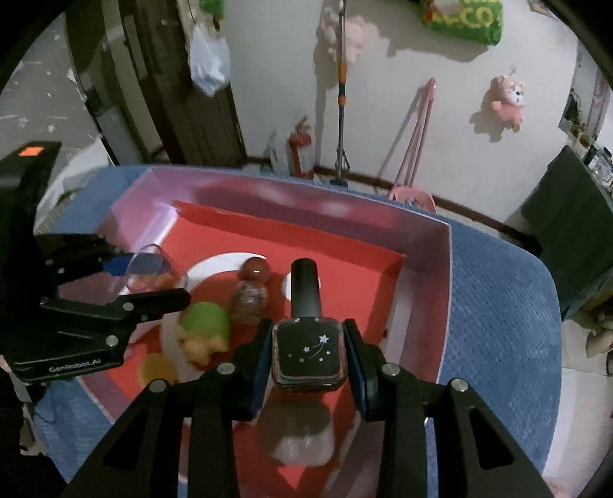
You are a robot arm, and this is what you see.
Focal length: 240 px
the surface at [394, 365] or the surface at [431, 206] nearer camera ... surface at [394, 365]
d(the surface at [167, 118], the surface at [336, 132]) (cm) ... 88.8
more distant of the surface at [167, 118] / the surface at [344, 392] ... surface at [167, 118]
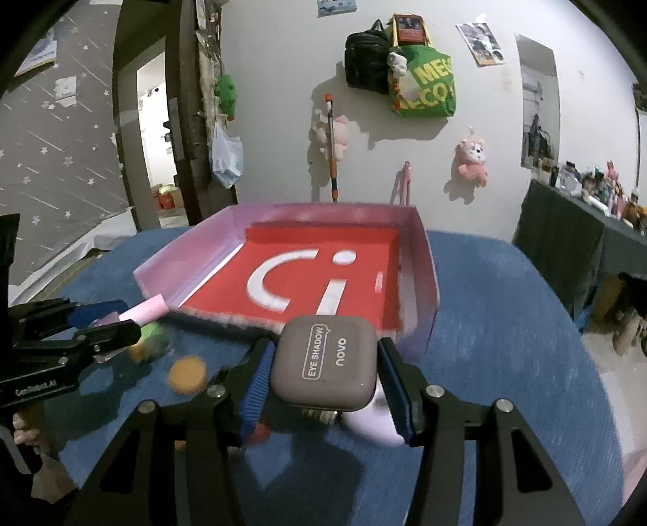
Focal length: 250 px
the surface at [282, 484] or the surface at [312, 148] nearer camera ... surface at [282, 484]
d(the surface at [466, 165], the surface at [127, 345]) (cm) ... 138.9
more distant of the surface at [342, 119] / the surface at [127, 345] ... surface at [342, 119]
